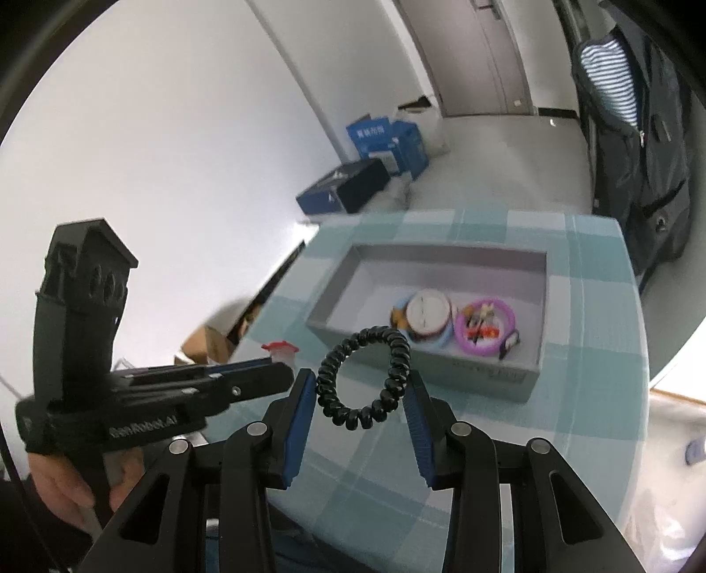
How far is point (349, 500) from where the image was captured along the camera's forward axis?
0.17 meters

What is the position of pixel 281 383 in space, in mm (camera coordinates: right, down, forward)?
(-48, 47, 155)

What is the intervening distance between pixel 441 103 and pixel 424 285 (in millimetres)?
2481

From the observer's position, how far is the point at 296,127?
1.02 meters

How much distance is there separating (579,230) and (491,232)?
111 mm

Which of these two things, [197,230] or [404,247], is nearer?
[404,247]

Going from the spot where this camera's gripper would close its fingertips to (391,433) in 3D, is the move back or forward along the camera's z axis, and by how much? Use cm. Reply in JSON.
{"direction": "forward", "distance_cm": 6.8}

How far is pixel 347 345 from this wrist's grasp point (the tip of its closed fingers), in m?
0.02

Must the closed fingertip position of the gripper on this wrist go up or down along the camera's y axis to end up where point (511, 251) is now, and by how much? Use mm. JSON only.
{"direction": "up", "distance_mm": 78}

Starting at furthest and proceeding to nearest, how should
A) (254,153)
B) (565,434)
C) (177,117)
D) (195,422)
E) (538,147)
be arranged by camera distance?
(538,147) > (254,153) > (177,117) > (565,434) > (195,422)

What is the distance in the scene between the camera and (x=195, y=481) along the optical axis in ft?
0.18

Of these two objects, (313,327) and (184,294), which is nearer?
(313,327)

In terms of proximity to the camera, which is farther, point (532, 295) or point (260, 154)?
point (260, 154)

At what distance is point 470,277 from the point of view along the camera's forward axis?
0.23 metres

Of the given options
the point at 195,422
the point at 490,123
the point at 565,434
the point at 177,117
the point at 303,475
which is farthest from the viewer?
the point at 490,123

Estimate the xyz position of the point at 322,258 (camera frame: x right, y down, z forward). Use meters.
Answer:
(-0.054, -0.068, 0.380)

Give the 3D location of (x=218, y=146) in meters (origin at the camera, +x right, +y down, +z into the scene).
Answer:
(-0.538, -0.604, 0.794)

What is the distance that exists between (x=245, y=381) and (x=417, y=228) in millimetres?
280

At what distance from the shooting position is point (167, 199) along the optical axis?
0.71m

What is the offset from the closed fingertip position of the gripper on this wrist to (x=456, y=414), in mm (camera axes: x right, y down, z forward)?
(71, 45, 56)

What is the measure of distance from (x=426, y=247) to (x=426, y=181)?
4.033ft

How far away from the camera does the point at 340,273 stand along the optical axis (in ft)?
0.83

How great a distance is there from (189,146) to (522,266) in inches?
41.72

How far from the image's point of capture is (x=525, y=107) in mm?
1453

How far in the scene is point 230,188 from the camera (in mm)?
891

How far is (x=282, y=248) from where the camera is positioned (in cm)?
113.5

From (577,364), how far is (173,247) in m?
1.07
